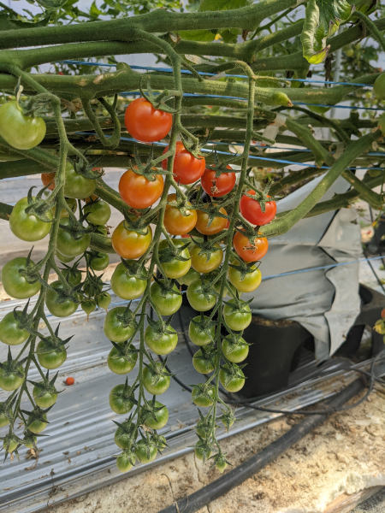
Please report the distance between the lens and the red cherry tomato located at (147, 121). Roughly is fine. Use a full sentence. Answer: The image puts the red cherry tomato located at (147, 121) at a depth of 13 in.
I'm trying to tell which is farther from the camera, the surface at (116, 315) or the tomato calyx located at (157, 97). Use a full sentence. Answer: Of the pair the surface at (116, 315) and the tomato calyx located at (157, 97), the one farther out is the surface at (116, 315).
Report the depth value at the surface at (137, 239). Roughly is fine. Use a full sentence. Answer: From the lens, the surface at (137, 239) is about 14 in away.
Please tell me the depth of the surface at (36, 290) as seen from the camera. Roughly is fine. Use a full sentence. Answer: The distance between the lens and the surface at (36, 290) is 14 in.
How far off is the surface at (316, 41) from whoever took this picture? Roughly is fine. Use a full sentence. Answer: The surface at (316, 41) lies at roughly 17 in from the camera.
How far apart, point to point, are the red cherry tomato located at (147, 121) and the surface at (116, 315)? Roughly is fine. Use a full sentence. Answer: The real-world distance between the red cherry tomato located at (147, 121) and the surface at (116, 315) is approximately 6 in.
